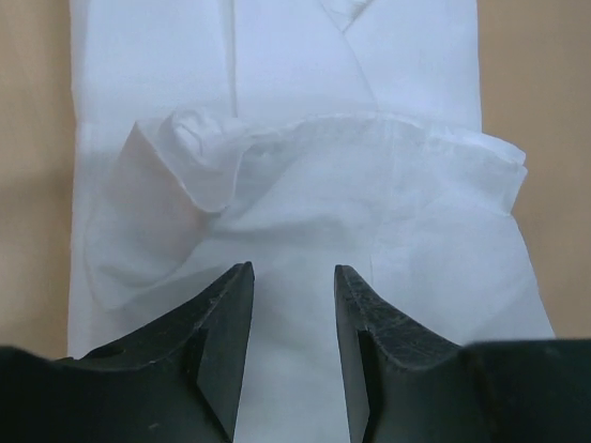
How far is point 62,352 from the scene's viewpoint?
0.505 feet

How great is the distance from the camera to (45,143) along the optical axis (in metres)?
0.15

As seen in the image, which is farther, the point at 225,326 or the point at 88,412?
the point at 225,326

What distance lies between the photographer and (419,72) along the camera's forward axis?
25.3 centimetres

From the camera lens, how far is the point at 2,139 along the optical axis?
0.15 m

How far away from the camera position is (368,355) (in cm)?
7.3

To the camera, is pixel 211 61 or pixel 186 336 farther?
pixel 211 61

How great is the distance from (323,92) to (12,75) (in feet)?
0.41

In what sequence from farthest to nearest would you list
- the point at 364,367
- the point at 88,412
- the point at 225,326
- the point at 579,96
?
the point at 579,96
the point at 225,326
the point at 364,367
the point at 88,412

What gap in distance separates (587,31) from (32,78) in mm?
473

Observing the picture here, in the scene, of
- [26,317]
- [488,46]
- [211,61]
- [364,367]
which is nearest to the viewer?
[364,367]

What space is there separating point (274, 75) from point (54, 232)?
114 mm

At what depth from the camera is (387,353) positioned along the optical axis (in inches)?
2.72

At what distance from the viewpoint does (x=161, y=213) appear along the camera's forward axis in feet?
0.64

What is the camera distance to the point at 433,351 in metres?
0.07

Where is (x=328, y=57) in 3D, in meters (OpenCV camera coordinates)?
(0.016, -0.082, 0.210)

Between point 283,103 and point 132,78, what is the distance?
0.07 metres

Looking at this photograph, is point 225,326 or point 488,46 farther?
point 488,46

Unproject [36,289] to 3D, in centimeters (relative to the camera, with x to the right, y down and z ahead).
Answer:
(-9.2, 2.4, 15.1)

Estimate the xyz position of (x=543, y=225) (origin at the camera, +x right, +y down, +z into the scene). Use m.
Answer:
(0.202, 0.003, 0.333)

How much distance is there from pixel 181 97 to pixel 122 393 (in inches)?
5.63

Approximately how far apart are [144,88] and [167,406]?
0.13 metres

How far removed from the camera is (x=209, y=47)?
181 mm
